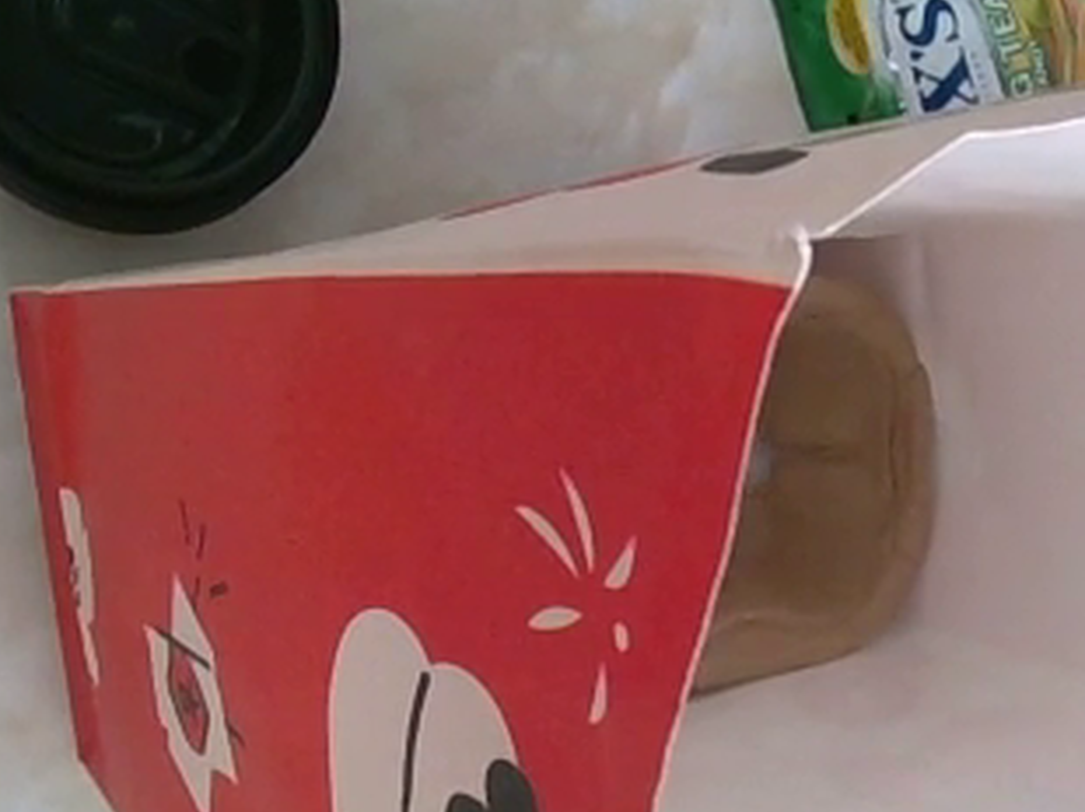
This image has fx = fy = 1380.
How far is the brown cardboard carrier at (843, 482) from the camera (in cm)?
36.6
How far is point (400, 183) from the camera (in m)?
0.361
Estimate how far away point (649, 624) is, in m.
0.088
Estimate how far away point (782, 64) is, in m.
0.425
